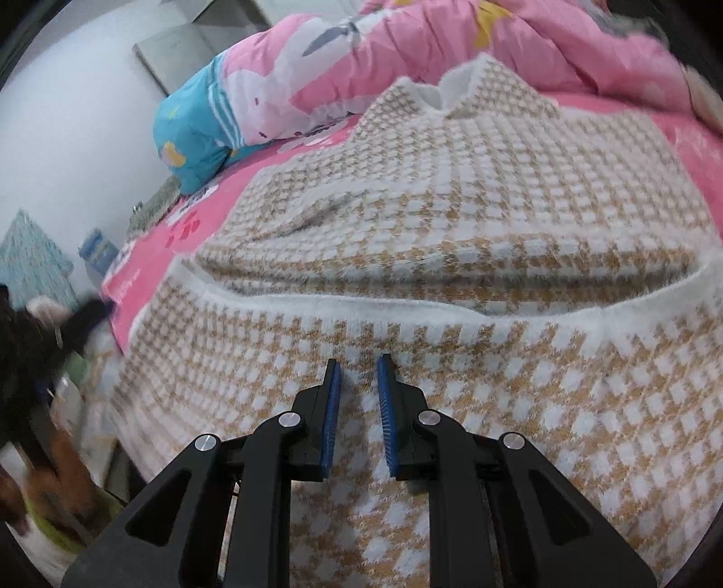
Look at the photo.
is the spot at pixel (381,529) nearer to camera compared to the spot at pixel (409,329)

Yes.

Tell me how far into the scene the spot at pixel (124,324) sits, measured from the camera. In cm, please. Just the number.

36.4

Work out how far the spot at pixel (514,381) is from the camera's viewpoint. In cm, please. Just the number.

8.9

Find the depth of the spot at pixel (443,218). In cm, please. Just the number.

13.3

